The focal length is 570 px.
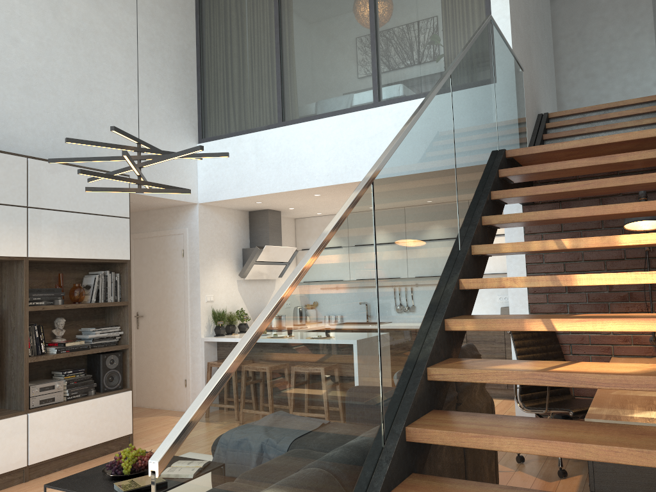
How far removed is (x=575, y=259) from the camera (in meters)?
4.60

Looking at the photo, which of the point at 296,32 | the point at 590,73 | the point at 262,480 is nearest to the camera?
the point at 262,480

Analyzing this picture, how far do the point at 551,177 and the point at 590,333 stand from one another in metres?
1.52

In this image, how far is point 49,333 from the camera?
485cm

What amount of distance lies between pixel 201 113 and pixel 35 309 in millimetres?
3150

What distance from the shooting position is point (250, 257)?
7.02 meters

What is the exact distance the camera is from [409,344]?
224cm

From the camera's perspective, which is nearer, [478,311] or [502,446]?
[502,446]

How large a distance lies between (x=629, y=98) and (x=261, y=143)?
17.9 ft

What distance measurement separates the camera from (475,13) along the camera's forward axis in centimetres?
514

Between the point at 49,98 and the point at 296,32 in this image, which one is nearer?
the point at 49,98

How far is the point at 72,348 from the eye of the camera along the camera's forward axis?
4.71m

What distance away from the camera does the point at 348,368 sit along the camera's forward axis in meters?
1.78

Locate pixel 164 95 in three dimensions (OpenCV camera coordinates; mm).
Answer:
(-1800, -1659, 6248)

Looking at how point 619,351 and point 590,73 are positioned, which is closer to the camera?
point 619,351

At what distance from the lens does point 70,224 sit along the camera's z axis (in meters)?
4.73

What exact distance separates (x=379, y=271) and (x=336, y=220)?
0.35 meters

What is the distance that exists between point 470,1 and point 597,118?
1656 millimetres

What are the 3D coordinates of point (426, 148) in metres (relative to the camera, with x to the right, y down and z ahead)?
(0.45, -0.44, 2.57)

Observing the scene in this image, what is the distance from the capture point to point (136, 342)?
700 cm

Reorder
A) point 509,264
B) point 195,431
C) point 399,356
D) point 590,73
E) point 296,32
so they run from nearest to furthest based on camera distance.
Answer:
point 195,431 < point 399,356 < point 509,264 < point 296,32 < point 590,73

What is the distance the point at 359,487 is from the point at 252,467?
1.92ft

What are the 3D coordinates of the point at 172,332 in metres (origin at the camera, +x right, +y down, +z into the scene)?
(-1.84, 1.02, 6.71)
